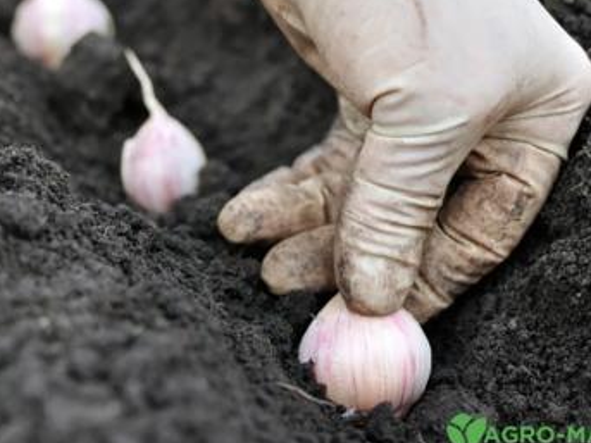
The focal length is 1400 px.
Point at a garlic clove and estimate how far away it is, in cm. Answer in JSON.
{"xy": [159, 154], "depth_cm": 46.4}
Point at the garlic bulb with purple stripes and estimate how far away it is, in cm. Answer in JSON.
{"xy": [367, 357], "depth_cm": 37.3}
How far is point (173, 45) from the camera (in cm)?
57.8
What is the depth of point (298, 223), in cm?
42.6
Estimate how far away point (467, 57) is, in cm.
37.5
